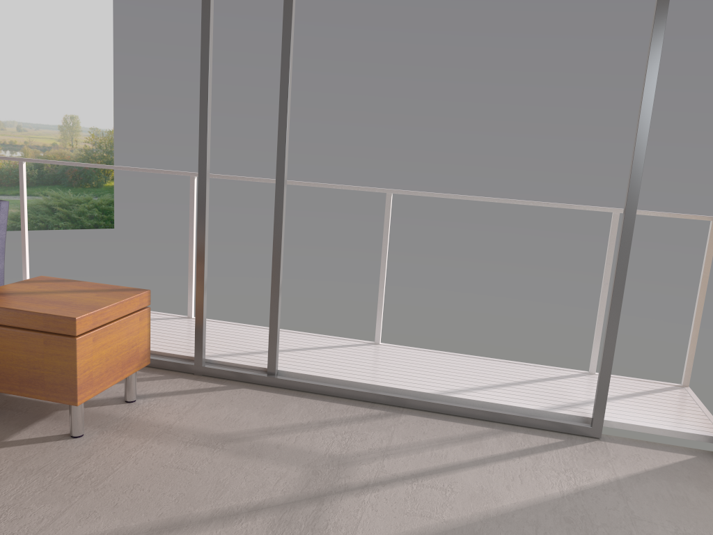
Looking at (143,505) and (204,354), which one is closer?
(143,505)

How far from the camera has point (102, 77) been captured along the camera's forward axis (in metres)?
22.0

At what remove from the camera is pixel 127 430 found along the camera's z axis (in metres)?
2.80

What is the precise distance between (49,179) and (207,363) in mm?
20907

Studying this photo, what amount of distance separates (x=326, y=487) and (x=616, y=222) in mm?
2276

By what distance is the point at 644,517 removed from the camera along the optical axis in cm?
239

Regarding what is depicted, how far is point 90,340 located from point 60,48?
21.9 m

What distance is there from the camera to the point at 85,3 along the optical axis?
69.6ft

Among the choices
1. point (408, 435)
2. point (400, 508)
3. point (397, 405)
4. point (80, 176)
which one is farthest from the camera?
point (80, 176)

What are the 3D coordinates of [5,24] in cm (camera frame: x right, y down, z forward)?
(-1132, -784, 1994)

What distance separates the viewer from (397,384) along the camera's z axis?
3.36 meters

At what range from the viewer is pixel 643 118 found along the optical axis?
275cm

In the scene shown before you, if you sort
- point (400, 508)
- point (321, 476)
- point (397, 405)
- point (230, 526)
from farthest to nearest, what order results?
point (397, 405), point (321, 476), point (400, 508), point (230, 526)

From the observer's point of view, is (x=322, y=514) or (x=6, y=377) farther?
(x=6, y=377)

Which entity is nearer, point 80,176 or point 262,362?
point 262,362

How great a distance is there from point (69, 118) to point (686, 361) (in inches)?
881

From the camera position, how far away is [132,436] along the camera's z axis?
2744 mm

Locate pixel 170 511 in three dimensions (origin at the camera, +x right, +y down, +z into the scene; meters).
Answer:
(-0.67, 0.88, 2.22)

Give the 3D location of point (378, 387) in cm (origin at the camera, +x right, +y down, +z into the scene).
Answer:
(12, 65, 334)

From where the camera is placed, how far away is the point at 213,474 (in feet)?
8.14

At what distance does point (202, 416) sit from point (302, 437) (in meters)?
0.51

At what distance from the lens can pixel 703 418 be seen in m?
3.20

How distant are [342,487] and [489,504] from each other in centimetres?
58
